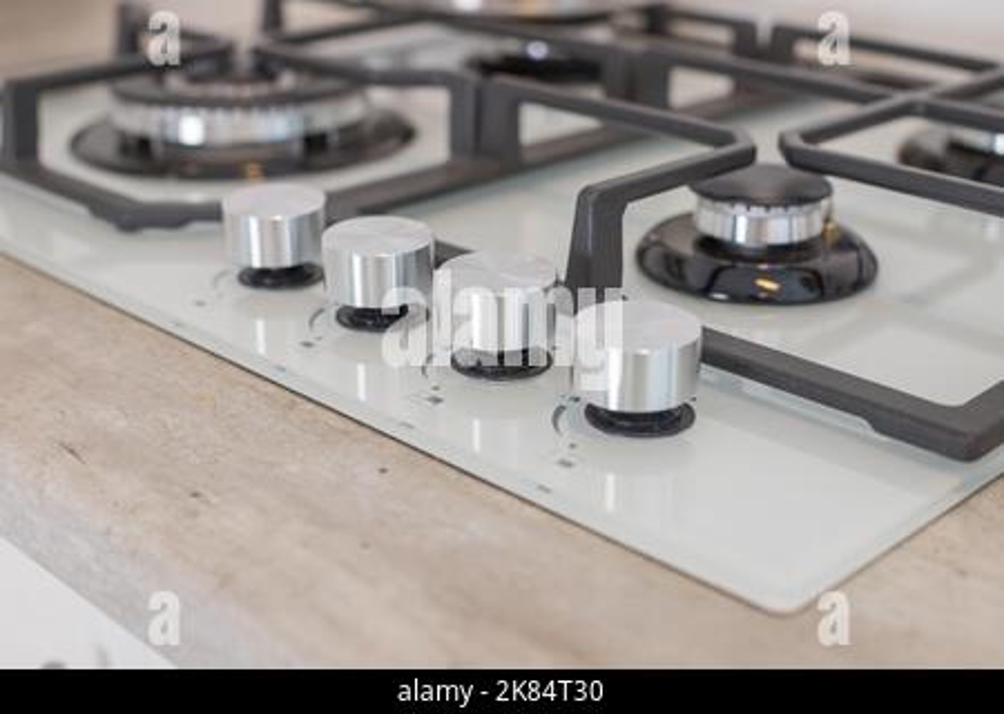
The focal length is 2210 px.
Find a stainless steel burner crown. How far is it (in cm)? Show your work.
Pixel: (237, 112)
Edge pixels: (112, 117), (371, 108)
Apparent size = √((371 - 112)² + (117 - 108)²) = 259 px
True size ≈ 10.9 cm
Distance = focal length · true size / apparent size = 2210 · 10.9 / 259 = 93.0 cm
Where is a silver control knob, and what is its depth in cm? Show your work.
Pixel: (636, 355)
Edge pixels: (576, 351), (699, 362)
Apparent size = √((699 - 576)² + (362 - 351)²) = 123 px
True size ≈ 3.8 cm
Distance = focal length · true size / apparent size = 2210 · 3.8 / 123 = 68.3 cm
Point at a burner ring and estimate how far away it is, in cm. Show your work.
Pixel: (242, 159)
Edge pixels: (76, 155), (411, 137)
Apparent size = √((411 - 76)² + (155 - 137)²) = 335 px
True size ≈ 14.3 cm
Distance = focal length · true size / apparent size = 2210 · 14.3 / 335 = 94.3 cm
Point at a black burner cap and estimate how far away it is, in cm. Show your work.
Pixel: (766, 186)
Edge pixels: (692, 186), (831, 186)
Apparent size = 831 - 692 = 139 px
True size ≈ 5.0 cm
Distance = focal length · true size / apparent size = 2210 · 5.0 / 139 = 79.5 cm
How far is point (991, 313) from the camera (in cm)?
78.3
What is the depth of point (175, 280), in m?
0.809
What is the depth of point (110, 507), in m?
0.674
